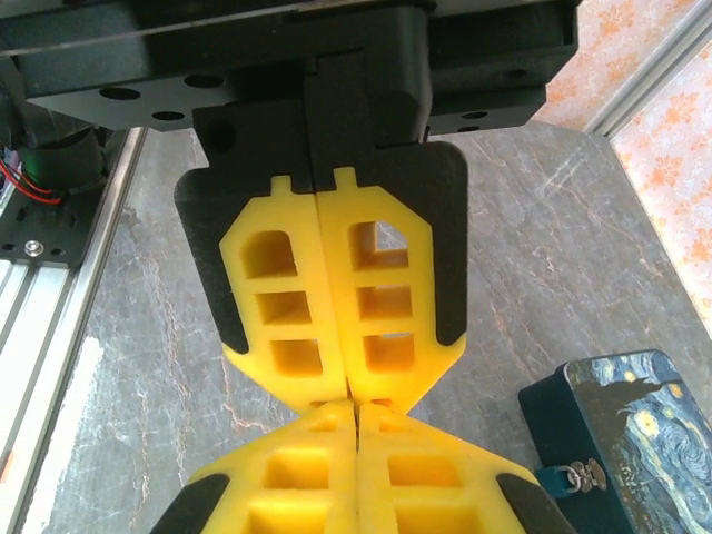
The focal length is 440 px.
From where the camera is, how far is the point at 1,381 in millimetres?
312

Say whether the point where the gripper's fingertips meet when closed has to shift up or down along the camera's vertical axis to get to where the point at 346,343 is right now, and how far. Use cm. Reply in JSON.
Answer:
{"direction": "up", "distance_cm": 1.9}

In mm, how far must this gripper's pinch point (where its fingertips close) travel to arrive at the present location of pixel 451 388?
339

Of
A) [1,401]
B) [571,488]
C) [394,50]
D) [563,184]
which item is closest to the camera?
[394,50]

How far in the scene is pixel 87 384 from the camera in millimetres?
327

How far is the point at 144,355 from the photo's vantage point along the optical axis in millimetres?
350

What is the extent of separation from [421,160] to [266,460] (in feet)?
0.18

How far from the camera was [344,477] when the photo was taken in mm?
64

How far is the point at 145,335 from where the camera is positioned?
0.36m

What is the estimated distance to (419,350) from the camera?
0.295ft

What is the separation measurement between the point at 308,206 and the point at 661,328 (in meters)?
0.60

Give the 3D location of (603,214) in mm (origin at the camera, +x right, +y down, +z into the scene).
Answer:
(355, -72, 631)

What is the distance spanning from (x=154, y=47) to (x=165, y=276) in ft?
1.15

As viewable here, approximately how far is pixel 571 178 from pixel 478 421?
0.43 metres

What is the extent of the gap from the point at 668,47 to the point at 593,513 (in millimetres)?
687

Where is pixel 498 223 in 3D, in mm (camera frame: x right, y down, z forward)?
(177, -52, 555)

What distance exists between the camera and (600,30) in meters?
0.65

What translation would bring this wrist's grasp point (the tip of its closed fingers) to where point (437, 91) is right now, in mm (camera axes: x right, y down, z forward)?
(18, -76, 10)

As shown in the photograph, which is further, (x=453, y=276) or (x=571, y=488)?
(x=571, y=488)

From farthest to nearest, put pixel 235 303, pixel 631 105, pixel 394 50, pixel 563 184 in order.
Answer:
pixel 631 105 → pixel 563 184 → pixel 235 303 → pixel 394 50

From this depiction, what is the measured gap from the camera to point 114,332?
353 millimetres

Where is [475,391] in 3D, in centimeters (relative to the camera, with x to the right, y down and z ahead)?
(11.0, 12.3, 41.6)

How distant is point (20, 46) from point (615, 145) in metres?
0.88

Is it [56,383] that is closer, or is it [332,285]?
[332,285]

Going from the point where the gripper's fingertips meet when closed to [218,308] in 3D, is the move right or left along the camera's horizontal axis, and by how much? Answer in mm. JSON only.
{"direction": "left", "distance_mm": 30}

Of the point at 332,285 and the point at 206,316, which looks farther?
the point at 206,316

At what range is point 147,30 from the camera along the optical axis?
0.237 ft
